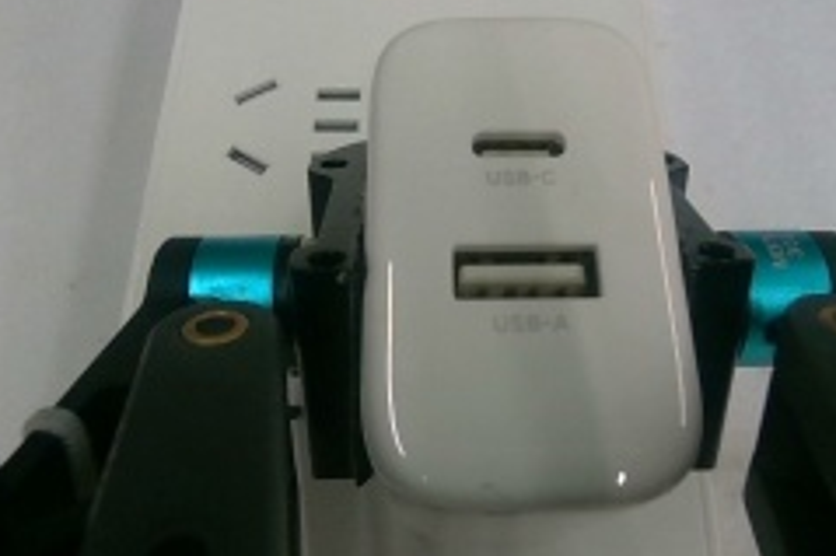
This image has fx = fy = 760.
the charger near (529, 375) breadth:
34 millimetres.
the charger near (529, 375) depth estimate:
78 millimetres.
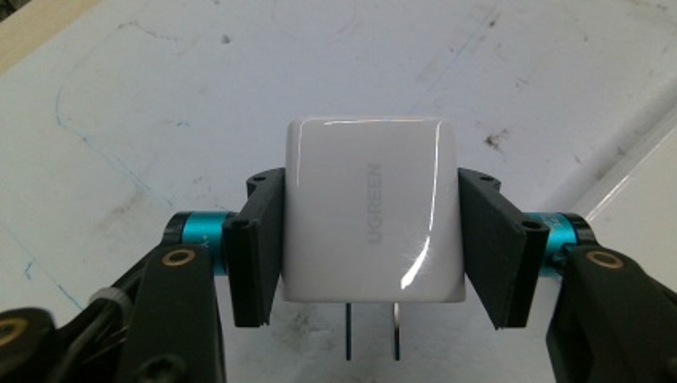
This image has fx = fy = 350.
the white UGREEN charger near (374, 251) breadth:
47 millimetres.
the white UGREEN charger near (374, 251) depth estimate:
92 millimetres.
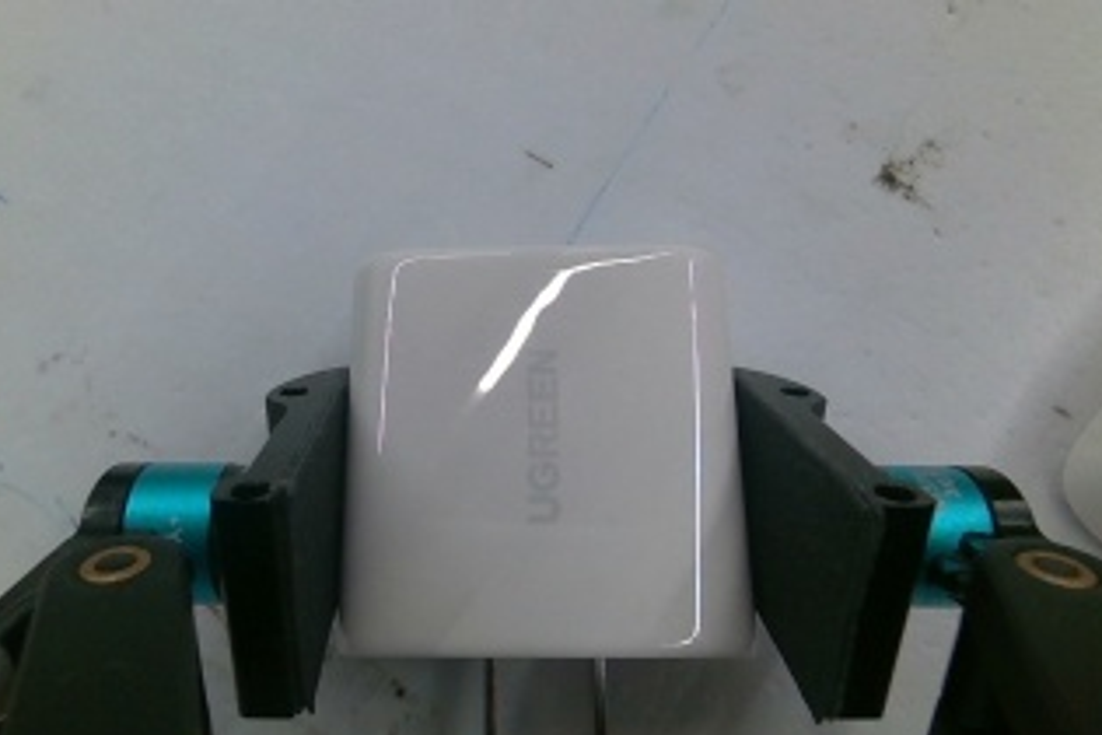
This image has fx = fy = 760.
the white UGREEN charger near (547, 533) depth estimate:
77 millimetres.
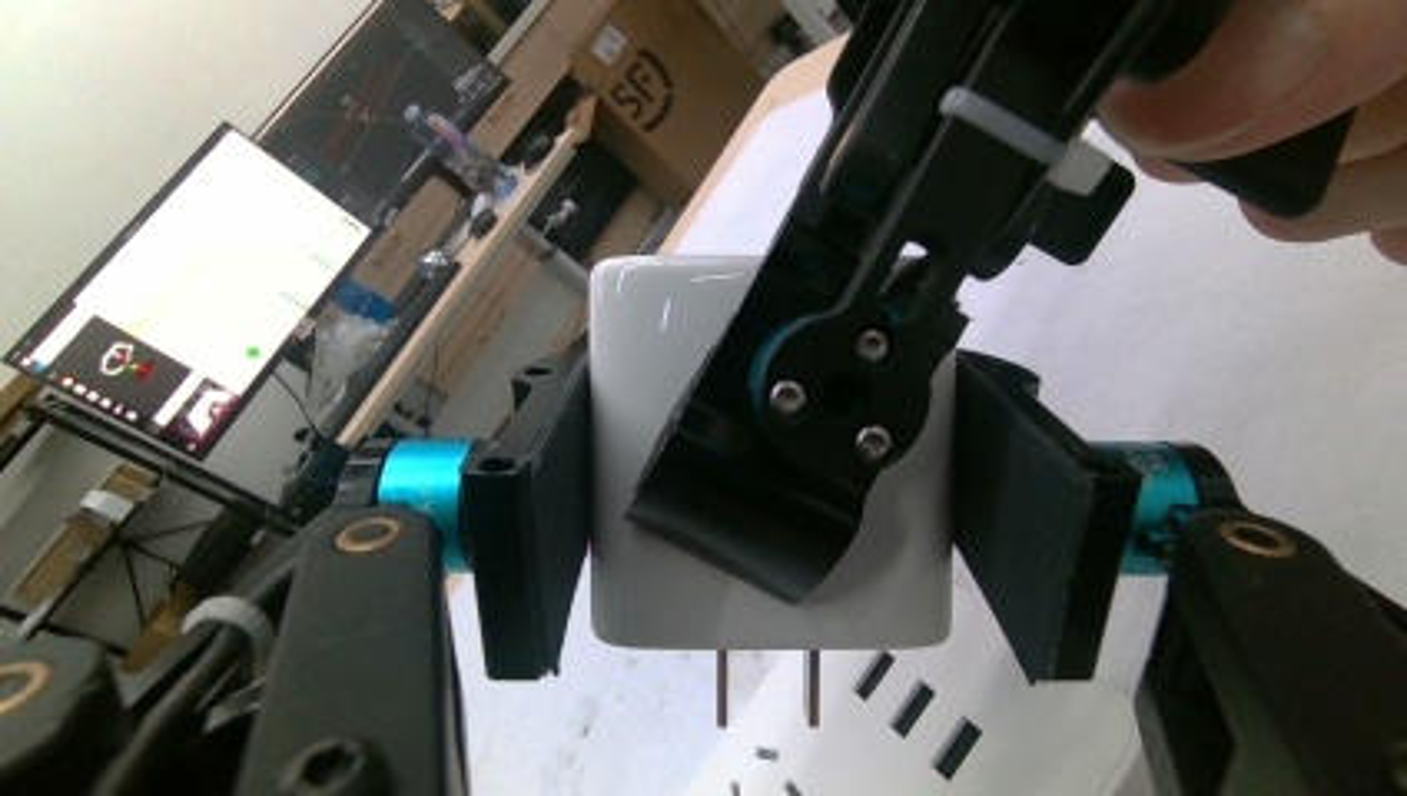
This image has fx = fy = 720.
the box near (662, 64) depth estimate:
2470 millimetres.
